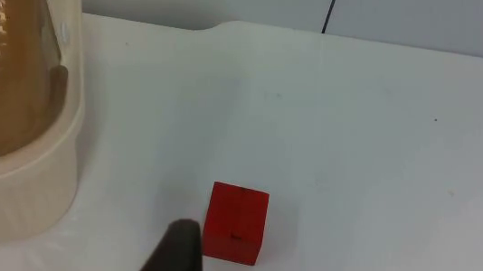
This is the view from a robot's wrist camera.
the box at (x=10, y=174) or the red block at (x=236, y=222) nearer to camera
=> The box
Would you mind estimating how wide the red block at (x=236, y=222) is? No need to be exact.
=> Approximately 5 cm
